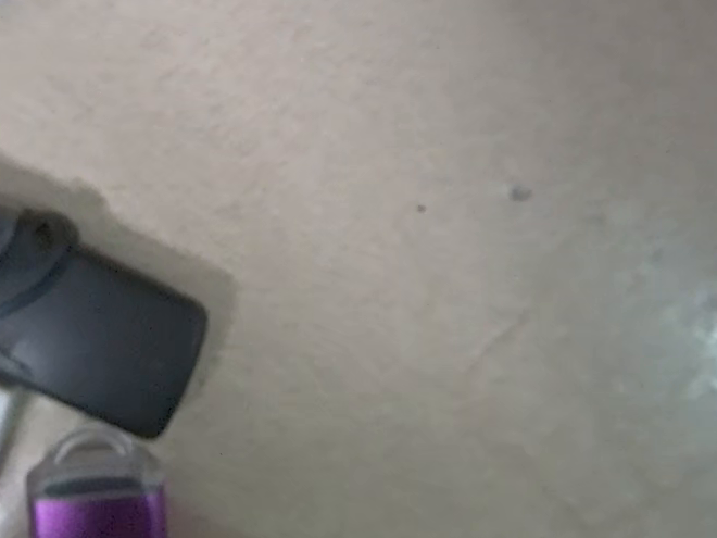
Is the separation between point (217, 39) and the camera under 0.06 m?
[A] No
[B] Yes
[A] No
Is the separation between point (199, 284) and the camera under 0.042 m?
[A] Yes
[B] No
[B] No
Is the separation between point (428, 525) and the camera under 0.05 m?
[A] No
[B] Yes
[A] No
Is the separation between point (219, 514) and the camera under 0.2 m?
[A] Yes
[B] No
[A] Yes
